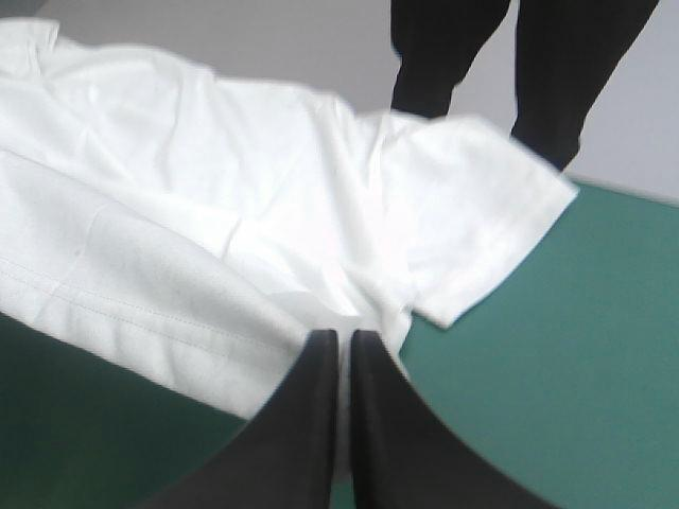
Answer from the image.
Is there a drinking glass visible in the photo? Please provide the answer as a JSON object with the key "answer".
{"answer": "no"}

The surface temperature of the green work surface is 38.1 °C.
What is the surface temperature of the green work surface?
38.1 °C

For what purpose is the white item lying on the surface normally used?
Being worn as clothing

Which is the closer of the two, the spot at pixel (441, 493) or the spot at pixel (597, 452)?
The spot at pixel (441, 493)

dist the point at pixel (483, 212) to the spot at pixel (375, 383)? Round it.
34 cm

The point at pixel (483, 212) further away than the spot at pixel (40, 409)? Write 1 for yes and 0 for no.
1

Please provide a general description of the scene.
A white garment, which appears to be a T-shirt, lies spread and partly rumpled on a dark green surface. Black gripper fingers reach in from the bottom edge and meet at part of the fabric. Two dark vertical shapes stand in front of a grey background at the top.

